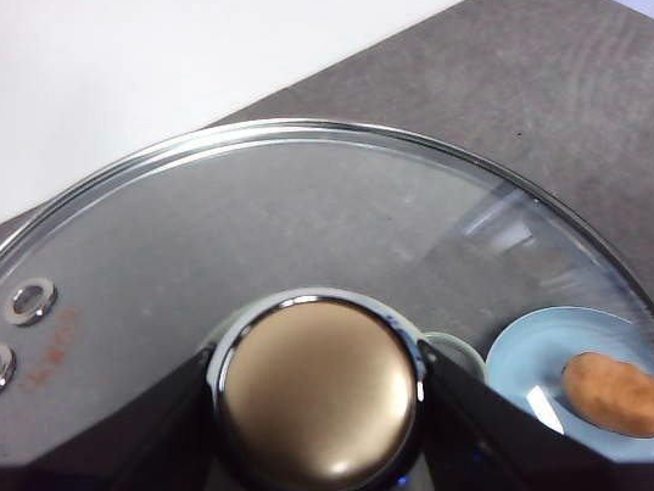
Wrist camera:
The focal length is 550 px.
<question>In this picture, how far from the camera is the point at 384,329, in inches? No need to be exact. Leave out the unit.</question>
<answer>4</answer>
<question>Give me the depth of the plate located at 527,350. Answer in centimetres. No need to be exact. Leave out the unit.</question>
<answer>55</answer>
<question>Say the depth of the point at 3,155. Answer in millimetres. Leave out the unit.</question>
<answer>642</answer>
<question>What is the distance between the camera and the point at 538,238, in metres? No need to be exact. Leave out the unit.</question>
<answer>0.20</answer>
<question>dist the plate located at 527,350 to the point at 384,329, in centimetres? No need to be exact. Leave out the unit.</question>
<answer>48</answer>
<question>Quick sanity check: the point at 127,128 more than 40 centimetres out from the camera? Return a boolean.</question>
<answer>True</answer>
